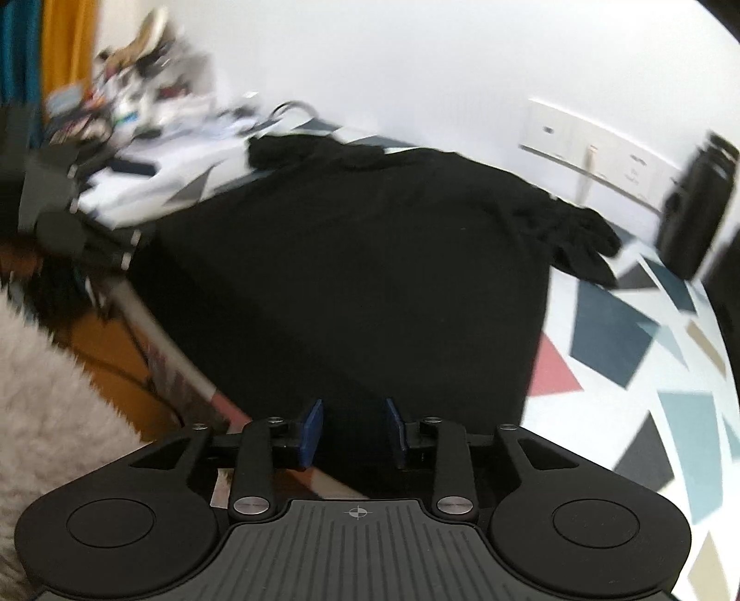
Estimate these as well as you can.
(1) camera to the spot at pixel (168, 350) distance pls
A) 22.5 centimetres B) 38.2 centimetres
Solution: A) 22.5 centimetres
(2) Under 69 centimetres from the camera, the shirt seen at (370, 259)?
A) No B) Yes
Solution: B) Yes
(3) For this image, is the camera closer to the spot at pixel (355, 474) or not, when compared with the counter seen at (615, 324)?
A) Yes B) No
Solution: A) Yes
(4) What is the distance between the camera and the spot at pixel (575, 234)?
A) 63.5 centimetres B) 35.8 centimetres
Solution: B) 35.8 centimetres
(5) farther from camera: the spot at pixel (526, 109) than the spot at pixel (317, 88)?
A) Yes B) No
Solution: B) No
